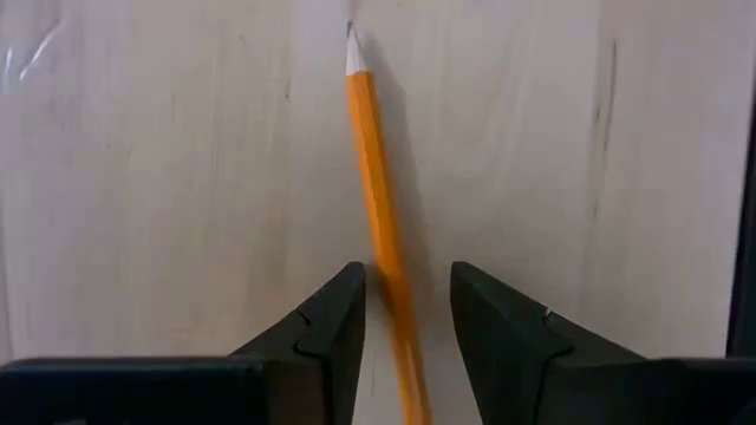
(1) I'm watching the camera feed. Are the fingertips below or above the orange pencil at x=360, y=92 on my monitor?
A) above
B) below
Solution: B)
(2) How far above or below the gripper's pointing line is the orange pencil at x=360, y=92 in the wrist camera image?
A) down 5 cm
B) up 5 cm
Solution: B)
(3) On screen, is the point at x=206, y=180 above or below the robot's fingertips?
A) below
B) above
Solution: B)
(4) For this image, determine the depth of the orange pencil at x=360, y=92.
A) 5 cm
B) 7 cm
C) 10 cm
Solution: C)
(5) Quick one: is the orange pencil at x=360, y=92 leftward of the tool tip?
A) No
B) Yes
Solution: B)
